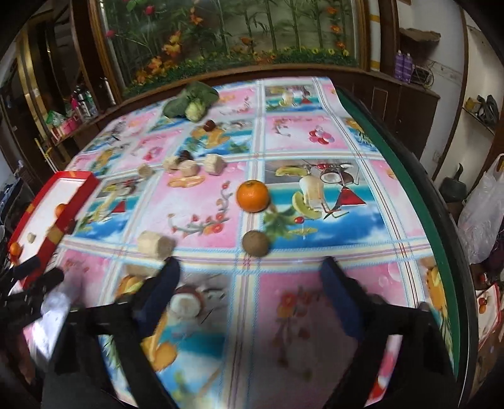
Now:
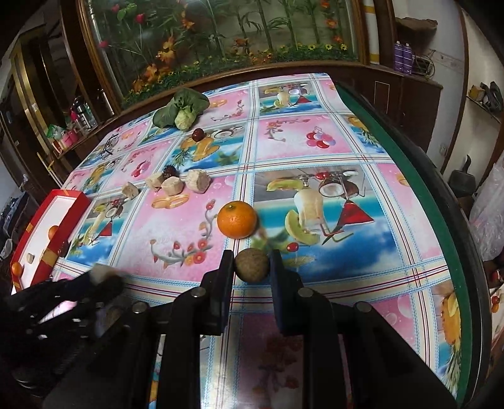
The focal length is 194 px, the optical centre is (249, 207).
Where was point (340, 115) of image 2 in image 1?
[340, 117]
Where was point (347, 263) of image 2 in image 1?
[344, 234]
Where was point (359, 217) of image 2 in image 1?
[354, 200]
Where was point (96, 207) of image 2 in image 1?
[106, 187]
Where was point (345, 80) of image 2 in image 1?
[345, 85]
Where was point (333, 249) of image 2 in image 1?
[332, 223]
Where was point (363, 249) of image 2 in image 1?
[358, 225]
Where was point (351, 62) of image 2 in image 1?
[352, 68]
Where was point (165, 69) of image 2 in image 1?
[170, 62]
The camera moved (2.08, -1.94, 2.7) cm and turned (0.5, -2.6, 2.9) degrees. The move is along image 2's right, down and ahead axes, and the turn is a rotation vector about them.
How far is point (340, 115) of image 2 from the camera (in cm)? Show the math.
Match in image 1: (340, 117)
Lens distortion: too large to triangulate
Depth: about 27.3 cm
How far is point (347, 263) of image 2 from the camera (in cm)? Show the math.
Match in image 1: (344, 234)
Lens distortion: too large to triangulate
Depth: about 12.2 cm
